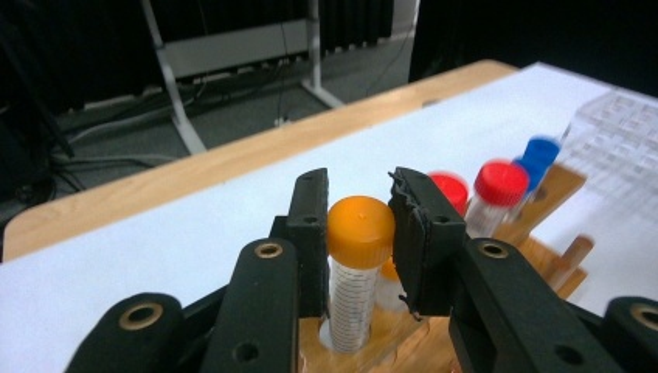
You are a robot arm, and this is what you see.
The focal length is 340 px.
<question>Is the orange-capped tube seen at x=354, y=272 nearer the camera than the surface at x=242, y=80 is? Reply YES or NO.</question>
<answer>YES.</answer>
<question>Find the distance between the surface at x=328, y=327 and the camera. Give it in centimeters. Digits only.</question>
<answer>14.4</answer>
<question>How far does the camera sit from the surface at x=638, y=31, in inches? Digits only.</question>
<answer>33.2</answer>
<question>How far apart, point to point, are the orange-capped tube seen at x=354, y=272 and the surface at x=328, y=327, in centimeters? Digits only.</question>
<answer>6.5</answer>
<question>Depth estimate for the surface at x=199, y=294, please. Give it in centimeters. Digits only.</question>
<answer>25.2</answer>
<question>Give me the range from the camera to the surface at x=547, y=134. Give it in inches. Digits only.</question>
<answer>16.8</answer>
